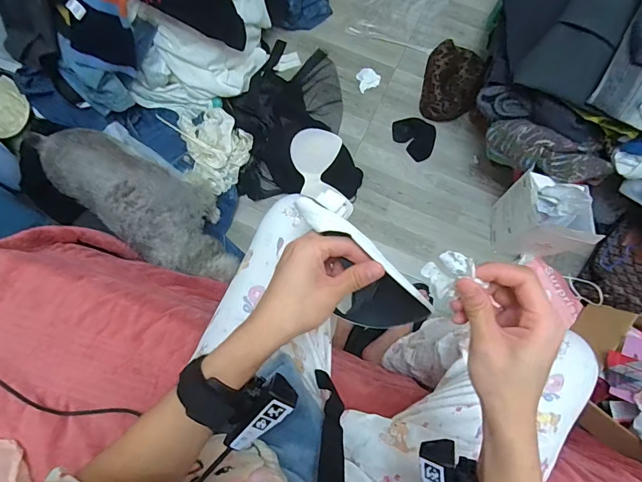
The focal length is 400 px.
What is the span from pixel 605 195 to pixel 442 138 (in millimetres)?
413

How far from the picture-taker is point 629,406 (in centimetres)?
76.0

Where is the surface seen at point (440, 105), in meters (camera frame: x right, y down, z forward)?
(0.317, -0.358, 1.045)

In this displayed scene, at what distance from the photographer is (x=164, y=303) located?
0.62 metres

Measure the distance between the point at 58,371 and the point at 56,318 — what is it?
7.6 centimetres

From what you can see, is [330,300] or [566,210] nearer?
[330,300]

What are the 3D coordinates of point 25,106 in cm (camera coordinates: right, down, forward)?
(-72.3, -33.0, 100.3)

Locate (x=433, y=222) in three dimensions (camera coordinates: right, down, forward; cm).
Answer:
(29.6, -4.8, 103.4)

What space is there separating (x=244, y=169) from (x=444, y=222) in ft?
1.79

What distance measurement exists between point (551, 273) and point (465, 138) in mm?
413

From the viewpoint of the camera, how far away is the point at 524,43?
0.81 meters

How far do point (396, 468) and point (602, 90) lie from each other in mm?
700

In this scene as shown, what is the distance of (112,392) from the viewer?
0.54 meters

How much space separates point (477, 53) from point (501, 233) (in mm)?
534

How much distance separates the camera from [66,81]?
94.8 centimetres

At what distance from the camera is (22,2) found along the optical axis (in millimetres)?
804

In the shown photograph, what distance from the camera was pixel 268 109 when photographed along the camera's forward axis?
1.08m

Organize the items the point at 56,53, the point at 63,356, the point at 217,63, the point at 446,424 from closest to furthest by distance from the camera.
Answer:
the point at 446,424
the point at 63,356
the point at 56,53
the point at 217,63

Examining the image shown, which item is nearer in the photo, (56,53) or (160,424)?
(160,424)

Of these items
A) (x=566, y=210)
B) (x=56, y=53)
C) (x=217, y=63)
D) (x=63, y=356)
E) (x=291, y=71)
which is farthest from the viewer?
(x=291, y=71)

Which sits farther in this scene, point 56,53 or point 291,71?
point 291,71

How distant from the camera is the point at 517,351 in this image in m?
0.28

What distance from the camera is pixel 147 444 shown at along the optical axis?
310 millimetres
